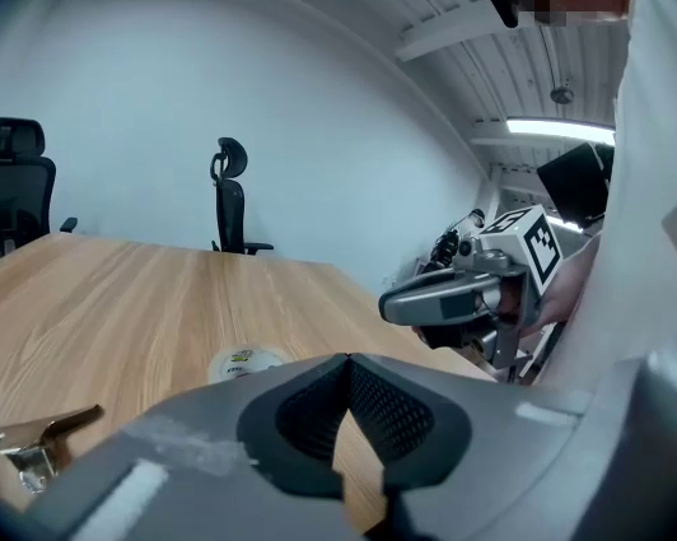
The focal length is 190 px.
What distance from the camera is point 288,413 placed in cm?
6.2

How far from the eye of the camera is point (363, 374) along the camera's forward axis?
90 mm

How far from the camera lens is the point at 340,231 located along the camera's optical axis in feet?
5.64

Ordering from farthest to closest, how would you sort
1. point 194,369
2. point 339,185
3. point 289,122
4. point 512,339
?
point 339,185 > point 289,122 > point 194,369 > point 512,339

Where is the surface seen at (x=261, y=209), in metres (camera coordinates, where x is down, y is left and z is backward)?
(-0.460, 0.589, -1.360)

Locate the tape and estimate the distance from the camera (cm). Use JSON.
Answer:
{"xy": [244, 363], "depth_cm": 26.6}

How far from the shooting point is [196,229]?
1154 millimetres

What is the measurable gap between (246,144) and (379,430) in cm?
157.6

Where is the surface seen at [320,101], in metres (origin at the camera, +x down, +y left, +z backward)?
(-1.357, 0.154, -1.214)

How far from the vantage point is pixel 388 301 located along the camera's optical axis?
164 mm

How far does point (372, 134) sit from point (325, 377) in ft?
6.43

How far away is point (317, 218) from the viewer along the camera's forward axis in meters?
1.58

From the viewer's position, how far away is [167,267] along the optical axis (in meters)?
0.41

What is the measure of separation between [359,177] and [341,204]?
0.30 m

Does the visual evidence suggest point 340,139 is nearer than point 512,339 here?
No

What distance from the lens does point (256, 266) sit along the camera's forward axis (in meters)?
0.61

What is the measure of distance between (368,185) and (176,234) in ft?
5.35

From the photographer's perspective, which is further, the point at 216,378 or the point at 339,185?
the point at 339,185
